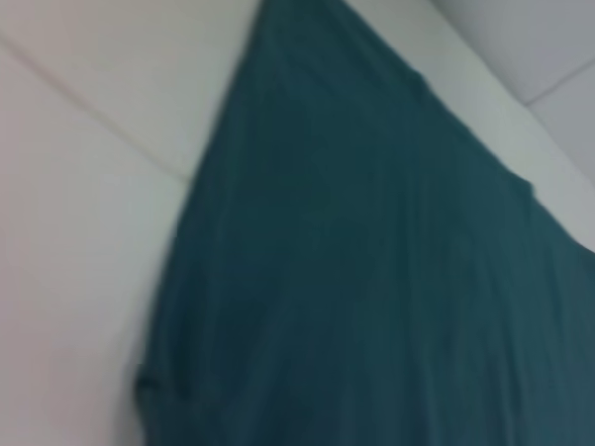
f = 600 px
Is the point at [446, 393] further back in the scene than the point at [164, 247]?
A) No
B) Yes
B) Yes

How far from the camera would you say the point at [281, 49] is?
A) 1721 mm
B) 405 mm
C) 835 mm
B) 405 mm

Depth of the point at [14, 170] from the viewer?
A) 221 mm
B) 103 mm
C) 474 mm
A) 221 mm

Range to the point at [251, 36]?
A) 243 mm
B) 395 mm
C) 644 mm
B) 395 mm

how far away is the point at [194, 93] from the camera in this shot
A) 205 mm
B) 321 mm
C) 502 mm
B) 321 mm

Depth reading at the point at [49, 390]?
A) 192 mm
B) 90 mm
A) 192 mm

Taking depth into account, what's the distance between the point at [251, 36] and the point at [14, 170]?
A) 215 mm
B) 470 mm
A) 215 mm

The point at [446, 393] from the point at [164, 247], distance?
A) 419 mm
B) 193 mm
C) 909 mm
B) 193 mm

